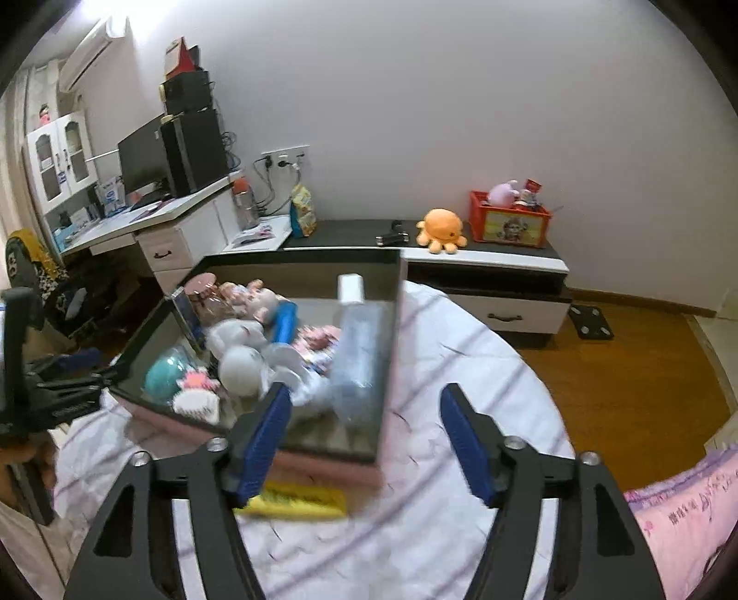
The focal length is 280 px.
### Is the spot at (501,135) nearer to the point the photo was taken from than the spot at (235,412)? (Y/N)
N

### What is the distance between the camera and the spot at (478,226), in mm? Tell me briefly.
I'd say 1045 millimetres.

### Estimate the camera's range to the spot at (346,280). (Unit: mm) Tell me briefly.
It's 298 millimetres away.

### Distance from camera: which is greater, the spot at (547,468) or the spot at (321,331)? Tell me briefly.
The spot at (321,331) is the more distant one.

